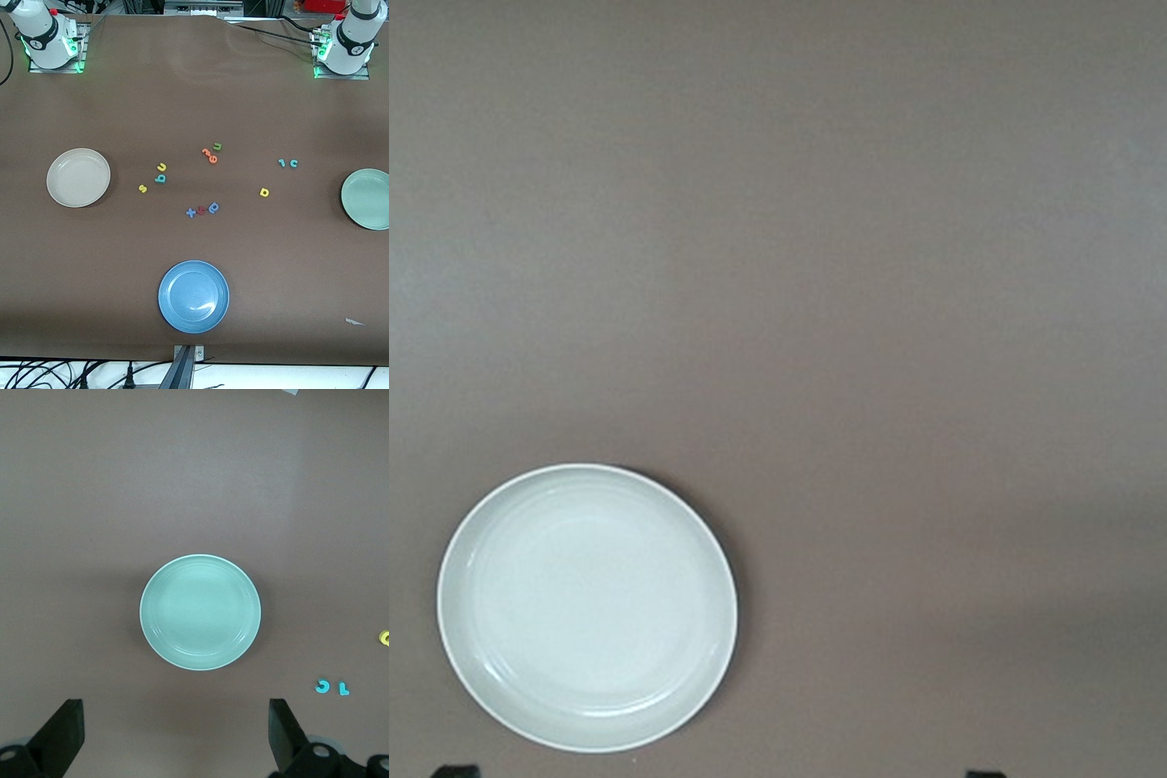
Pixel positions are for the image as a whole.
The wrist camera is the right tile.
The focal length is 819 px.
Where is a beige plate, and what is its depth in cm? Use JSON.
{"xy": [586, 607], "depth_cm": 55.7}
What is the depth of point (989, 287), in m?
0.522
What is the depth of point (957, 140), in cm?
50.7
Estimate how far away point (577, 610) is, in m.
0.558
